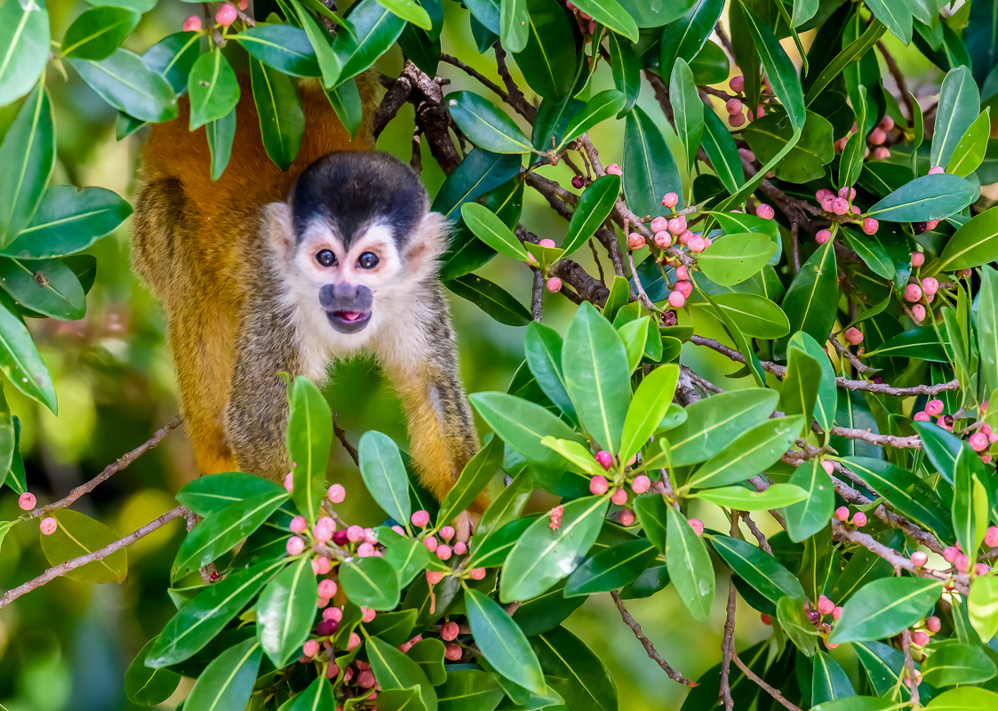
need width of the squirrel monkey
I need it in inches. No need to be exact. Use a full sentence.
The squirrel monkey is approximately 4 inches in width.
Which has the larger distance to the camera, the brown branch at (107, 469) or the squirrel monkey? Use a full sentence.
As for the brown branch at (107, 469) and the squirrel monkey, the farther away is the squirrel monkey.
